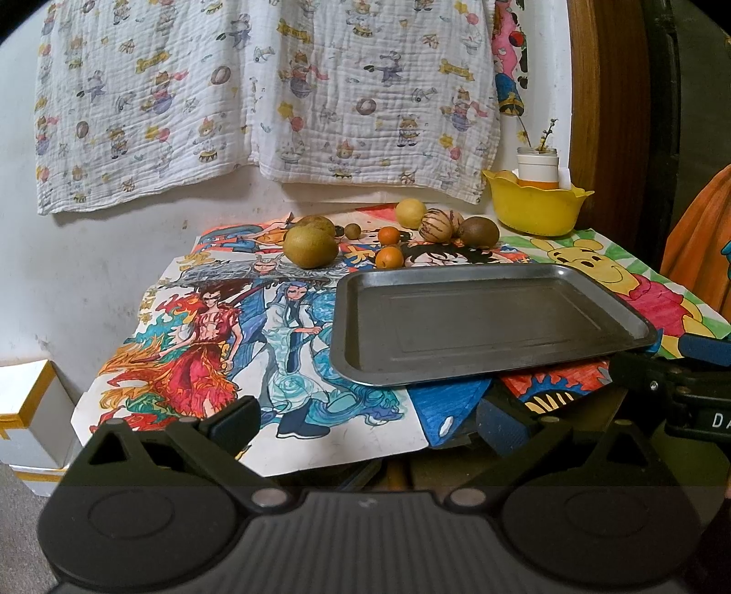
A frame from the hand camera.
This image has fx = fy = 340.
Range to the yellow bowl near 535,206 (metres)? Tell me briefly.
Approximately 0.509 meters.
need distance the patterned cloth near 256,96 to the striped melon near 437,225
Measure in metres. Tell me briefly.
It comes to 0.361 meters.
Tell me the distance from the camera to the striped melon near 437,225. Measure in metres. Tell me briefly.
Approximately 0.493 meters.
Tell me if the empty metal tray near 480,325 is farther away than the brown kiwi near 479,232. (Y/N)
N
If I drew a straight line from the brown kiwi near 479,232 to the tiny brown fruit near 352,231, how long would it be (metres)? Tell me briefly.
Just about 0.197 meters.
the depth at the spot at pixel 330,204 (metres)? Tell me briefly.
Roughly 0.608 meters.
